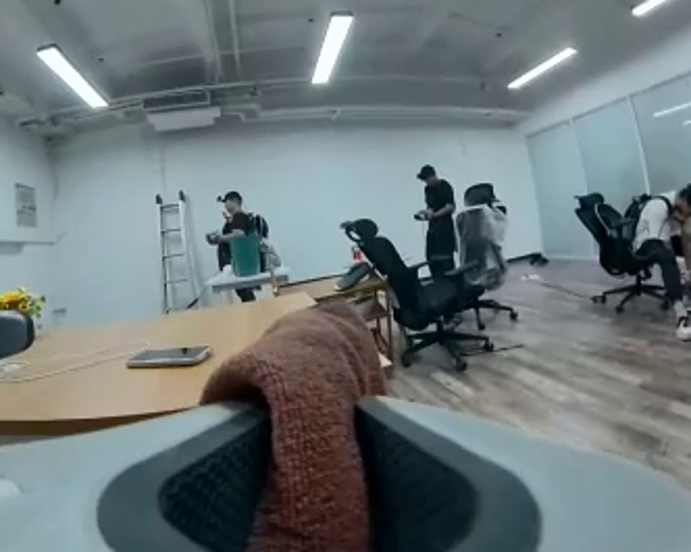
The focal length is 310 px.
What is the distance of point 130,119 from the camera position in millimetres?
3596

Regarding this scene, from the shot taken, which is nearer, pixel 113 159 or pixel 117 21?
pixel 117 21

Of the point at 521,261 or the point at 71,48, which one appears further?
the point at 521,261

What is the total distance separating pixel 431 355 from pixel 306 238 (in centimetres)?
269.4

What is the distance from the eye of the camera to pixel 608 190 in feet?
12.575

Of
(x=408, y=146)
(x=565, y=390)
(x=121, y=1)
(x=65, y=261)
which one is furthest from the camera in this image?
(x=408, y=146)

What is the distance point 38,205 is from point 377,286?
4.625 metres

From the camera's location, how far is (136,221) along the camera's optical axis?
3.781 m

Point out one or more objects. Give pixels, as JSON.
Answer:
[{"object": "cloth", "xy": [309, 471]}]

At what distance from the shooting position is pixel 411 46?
12.968ft

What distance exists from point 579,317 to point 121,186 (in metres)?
5.514

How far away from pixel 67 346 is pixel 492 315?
3.080 meters

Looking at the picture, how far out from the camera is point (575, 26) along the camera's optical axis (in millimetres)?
3317

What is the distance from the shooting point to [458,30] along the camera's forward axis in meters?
3.602

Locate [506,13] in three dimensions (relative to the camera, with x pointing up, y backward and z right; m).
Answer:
(3.520, -3.211, 2.301)

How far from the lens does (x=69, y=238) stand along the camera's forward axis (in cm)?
352.9

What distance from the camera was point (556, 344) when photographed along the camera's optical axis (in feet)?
6.450

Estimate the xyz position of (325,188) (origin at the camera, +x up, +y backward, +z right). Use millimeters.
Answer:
(1275, -4456, -284)
